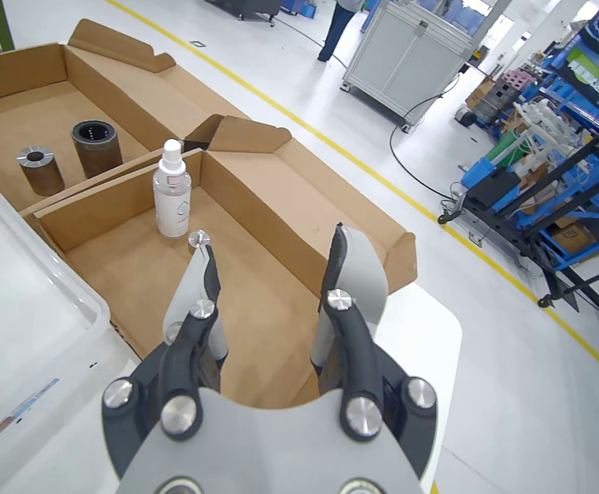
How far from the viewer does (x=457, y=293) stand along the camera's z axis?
1545mm

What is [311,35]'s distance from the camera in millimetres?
3822

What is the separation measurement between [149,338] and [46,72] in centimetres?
50.5

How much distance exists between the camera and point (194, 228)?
13.82 inches

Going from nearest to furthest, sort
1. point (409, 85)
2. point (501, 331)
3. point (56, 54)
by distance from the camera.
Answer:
point (56, 54) → point (501, 331) → point (409, 85)

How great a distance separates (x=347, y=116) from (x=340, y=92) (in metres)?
0.548

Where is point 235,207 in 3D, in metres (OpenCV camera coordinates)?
(-0.102, -0.060, 0.376)

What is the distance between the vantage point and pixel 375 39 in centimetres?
238.9

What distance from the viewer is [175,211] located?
0.949 ft

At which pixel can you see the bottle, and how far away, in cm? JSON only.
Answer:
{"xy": [172, 197], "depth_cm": 26.9}

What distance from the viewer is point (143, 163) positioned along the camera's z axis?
300 mm

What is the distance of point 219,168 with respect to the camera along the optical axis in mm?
352

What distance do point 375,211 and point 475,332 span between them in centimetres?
134.2

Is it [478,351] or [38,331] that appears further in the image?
[478,351]

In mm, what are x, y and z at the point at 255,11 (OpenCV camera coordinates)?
(-582, -3126, 3073)

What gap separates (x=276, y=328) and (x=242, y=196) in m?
0.193

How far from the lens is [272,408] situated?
270mm

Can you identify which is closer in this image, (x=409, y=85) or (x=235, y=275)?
(x=235, y=275)
